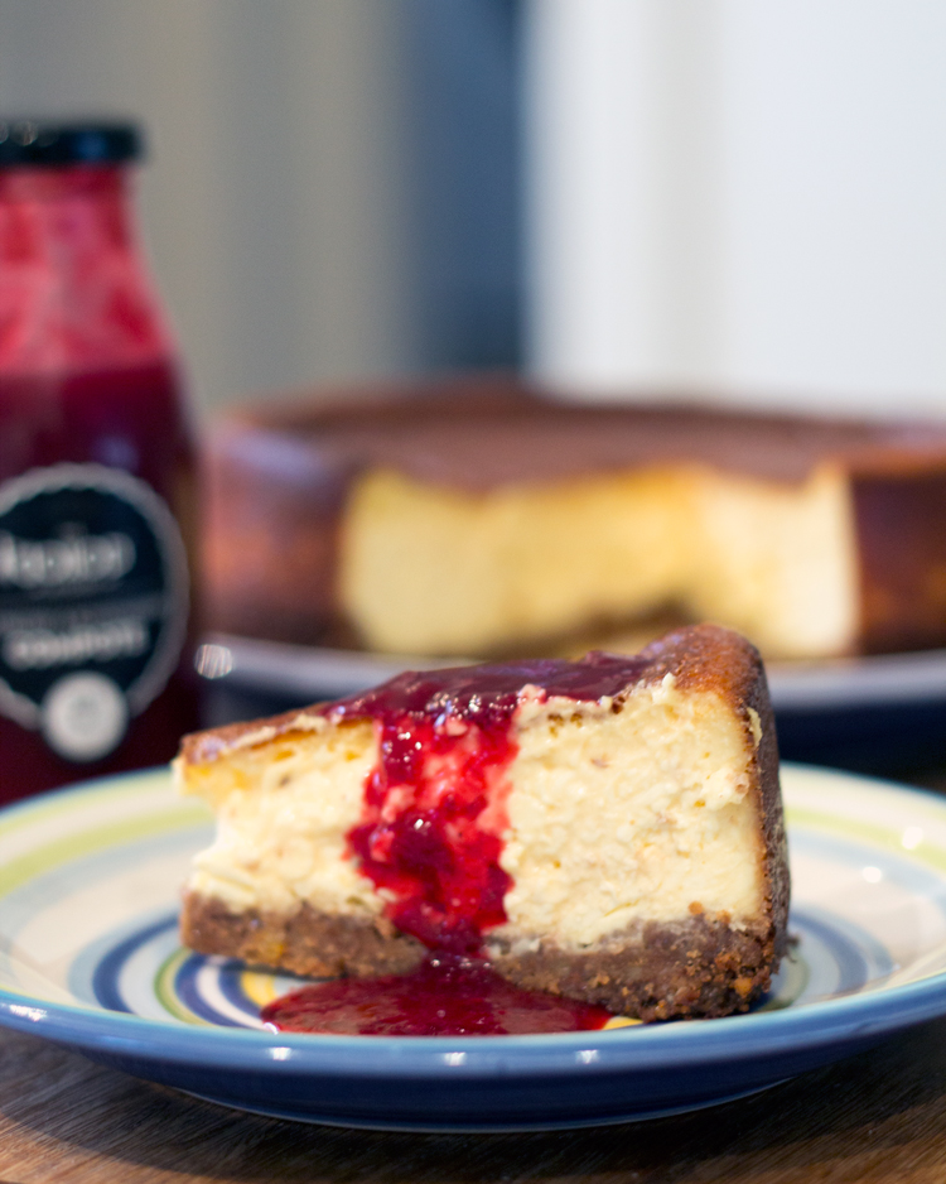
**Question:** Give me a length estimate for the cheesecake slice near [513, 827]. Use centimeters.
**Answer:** ~10.8 cm

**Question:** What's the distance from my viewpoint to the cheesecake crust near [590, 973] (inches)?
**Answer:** ~18.0 in

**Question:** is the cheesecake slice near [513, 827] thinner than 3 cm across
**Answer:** no

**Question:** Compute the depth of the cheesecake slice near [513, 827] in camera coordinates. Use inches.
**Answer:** ~18.3 in

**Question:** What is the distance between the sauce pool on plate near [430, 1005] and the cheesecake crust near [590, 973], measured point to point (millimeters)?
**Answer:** ~30 mm

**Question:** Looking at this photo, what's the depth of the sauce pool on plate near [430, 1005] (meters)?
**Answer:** ~0.450 m

